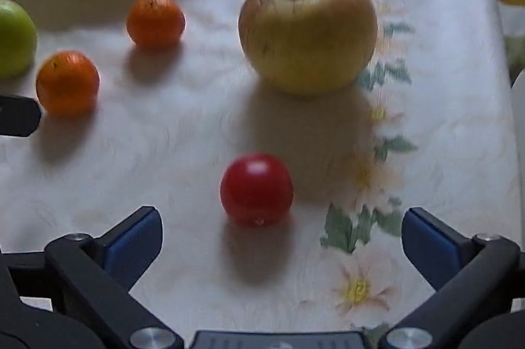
- Seen by the camera, which item is not farther right, the red tomato at (255, 184) or the green fruit at (1, 34)?
- the green fruit
- Going to the green fruit at (1, 34) after the red tomato at (255, 184), would the gripper head right or left?
- left
